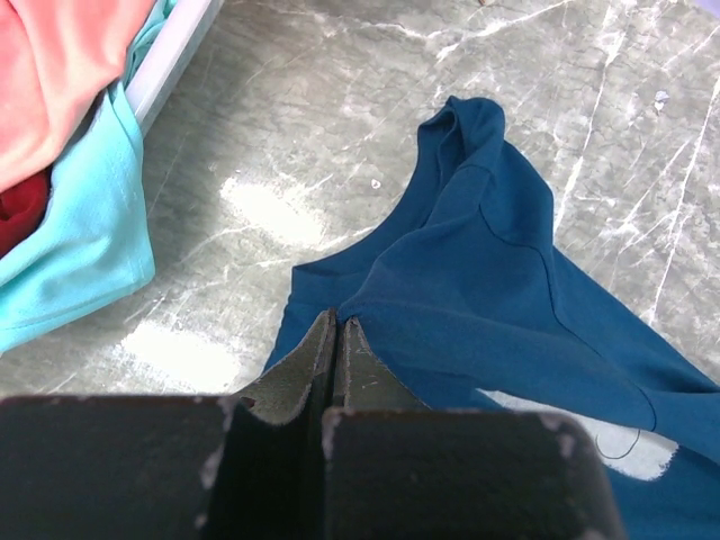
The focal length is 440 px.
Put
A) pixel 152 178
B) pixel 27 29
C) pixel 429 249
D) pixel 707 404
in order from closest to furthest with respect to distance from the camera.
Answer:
pixel 27 29 < pixel 429 249 < pixel 152 178 < pixel 707 404

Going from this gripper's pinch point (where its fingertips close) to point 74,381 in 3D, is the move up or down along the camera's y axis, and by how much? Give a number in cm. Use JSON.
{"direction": "down", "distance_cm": 6.1}

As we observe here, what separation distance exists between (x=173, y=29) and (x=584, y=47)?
316 millimetres

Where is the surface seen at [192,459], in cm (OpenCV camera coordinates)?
(-1.2, 1.3, 3.1)

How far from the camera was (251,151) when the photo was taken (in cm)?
32.5

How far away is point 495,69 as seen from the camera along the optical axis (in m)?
0.347

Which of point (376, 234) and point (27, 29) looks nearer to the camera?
point (27, 29)

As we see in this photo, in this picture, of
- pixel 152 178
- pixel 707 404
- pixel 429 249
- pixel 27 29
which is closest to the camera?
pixel 27 29

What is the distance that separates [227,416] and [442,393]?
301mm

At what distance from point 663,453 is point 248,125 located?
0.433 metres

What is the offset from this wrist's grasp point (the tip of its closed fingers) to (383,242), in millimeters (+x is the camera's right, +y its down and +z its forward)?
(24, -40, 177)

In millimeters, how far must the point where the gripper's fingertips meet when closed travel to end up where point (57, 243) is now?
144

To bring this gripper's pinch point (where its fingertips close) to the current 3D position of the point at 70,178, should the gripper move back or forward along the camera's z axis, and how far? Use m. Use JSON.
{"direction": "forward", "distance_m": 0.055}

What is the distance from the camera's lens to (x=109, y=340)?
1.033ft

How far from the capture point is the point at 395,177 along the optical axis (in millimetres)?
338

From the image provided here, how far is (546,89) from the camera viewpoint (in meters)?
0.352

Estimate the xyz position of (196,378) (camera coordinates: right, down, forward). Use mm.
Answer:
(-119, 78, 323)

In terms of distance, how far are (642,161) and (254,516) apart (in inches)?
16.54

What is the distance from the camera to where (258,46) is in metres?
0.324

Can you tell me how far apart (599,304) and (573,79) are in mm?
183

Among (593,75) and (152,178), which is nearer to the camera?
(152,178)

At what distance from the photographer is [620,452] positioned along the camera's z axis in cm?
36.6

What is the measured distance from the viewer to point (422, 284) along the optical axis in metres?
0.278

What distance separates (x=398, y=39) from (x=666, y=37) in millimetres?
229

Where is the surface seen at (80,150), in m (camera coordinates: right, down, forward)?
(-0.134, -0.059, 0.210)

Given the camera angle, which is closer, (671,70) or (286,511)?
(286,511)

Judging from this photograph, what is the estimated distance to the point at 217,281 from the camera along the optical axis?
1.061 ft
